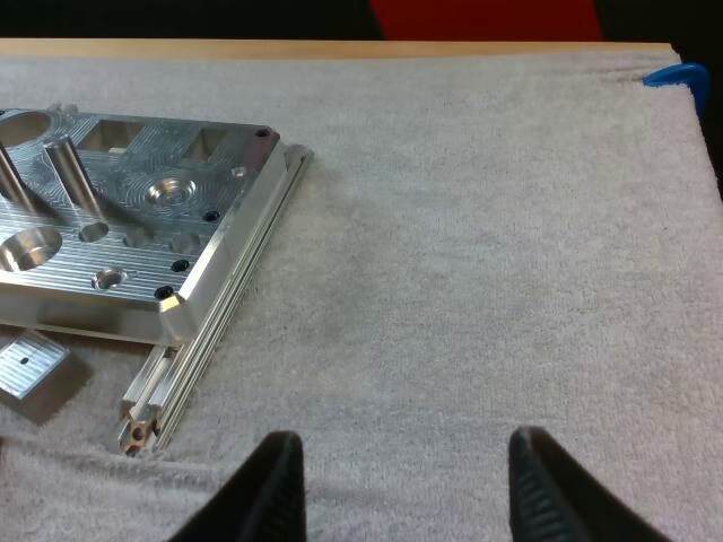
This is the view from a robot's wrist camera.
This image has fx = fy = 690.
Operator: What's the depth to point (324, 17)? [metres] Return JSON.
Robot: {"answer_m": 1.02}
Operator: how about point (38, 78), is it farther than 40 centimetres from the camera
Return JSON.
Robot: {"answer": true}
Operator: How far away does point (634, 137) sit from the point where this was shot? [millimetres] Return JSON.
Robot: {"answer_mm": 555}
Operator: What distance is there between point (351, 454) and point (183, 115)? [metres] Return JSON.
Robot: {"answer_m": 0.40}
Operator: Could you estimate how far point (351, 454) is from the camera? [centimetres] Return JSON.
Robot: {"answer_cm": 37}
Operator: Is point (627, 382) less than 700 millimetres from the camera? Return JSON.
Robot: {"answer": true}
